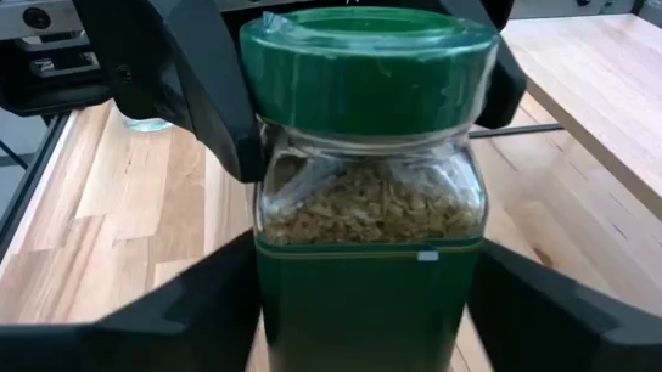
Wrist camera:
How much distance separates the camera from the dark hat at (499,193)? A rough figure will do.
I can't see the dark hat here.

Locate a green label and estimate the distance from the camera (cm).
(284,311), 8 cm

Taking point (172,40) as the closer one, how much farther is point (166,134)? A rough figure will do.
Along the optical axis, point (166,134) is offset behind point (172,40) by 43 cm.

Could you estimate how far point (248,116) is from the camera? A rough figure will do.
Along the camera's viewing axis, point (248,116) is 6 cm out.

